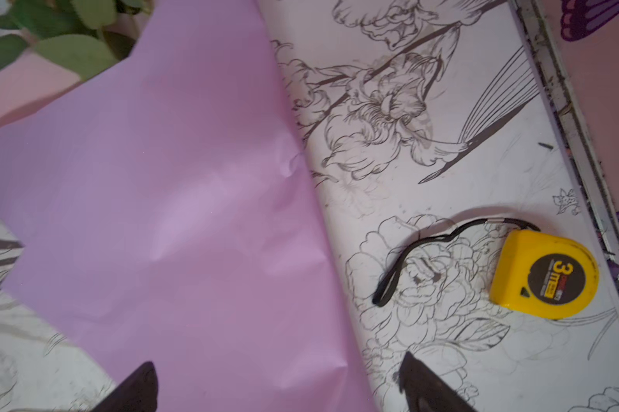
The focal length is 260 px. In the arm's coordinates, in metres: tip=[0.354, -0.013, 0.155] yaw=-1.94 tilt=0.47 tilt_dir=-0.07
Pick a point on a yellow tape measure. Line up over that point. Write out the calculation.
Yellow tape measure: at (543, 274)
Going straight down, the gripper lands at: (298, 290)
Error right in the image ≈ 0.177 m
Error up in the image ≈ 0.015 m
Image right, in the arm's axes = (cos(yaw), sin(yaw)) = (cos(-1.94), sin(-1.94)) = (-0.361, -0.933)
Image up, in the arm's axes = (-sin(yaw), cos(yaw)) = (0.933, -0.361)
Move = error right × image right + error up × image up = 0.177 × (-0.361, -0.933) + 0.015 × (0.933, -0.361) = (-0.050, -0.171) m
Target = tip + move = (0.354, -0.013) + (-0.050, -0.171) = (0.304, -0.184) m
Length of the move = √((-0.050)² + (-0.171)²) = 0.178 m
Already lined up (within 0.02 m)? 0.178 ≥ 0.02, so no
